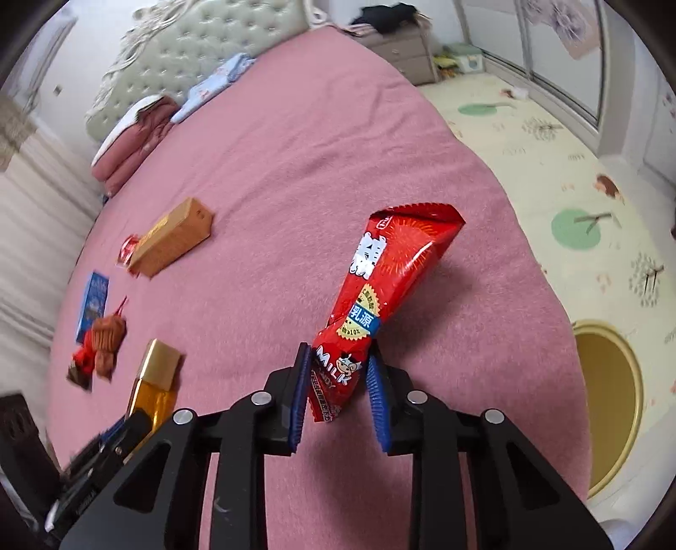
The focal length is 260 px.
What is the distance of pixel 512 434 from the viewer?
5.4 cm

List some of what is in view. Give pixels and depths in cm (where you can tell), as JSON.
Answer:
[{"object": "yellow bin", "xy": [609, 406]}, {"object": "red candy wrapper", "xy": [380, 296], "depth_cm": 9.8}]

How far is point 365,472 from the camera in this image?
0.099 meters

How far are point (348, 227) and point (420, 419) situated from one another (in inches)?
5.16

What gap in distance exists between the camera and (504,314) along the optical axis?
113 mm

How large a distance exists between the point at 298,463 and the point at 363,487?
3.7 centimetres

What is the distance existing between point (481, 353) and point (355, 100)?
30.5 cm

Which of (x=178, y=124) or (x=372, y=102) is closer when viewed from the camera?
(x=372, y=102)

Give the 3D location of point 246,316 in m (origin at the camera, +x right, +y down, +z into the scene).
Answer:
(-0.063, 0.023, 0.171)

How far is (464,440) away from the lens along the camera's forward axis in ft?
0.206

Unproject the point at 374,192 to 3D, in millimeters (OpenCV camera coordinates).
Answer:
(28, -66, 179)

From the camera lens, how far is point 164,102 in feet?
3.530

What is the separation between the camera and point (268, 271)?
182 mm

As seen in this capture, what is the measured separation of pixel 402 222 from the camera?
0.100 m

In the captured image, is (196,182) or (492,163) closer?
(196,182)

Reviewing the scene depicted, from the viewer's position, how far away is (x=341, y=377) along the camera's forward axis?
0.107 m

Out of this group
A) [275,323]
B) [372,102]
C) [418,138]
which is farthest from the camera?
[372,102]

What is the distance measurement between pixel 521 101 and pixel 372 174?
1403 millimetres
